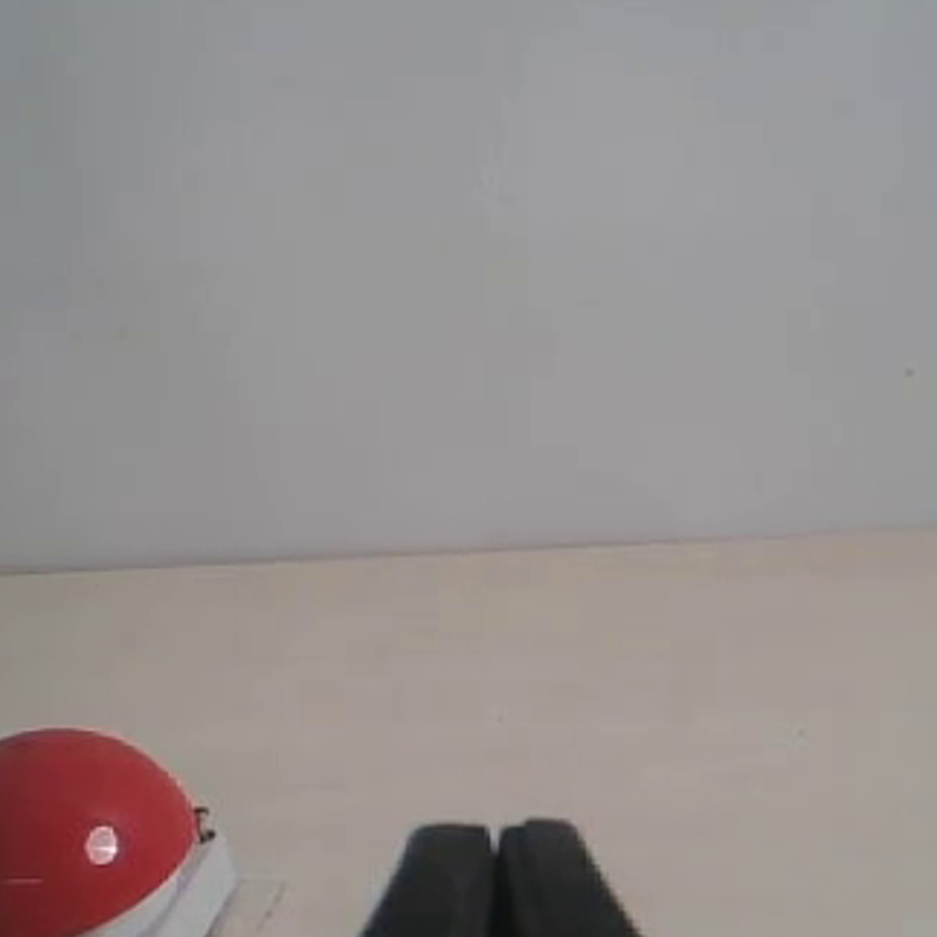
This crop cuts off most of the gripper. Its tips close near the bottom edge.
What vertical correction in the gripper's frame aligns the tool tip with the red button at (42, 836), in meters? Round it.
You'd move 0.15 m down.
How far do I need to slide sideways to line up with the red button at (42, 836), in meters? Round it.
0.12 m to the left, approximately.
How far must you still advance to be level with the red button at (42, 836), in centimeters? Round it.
About 26 cm along the axis.
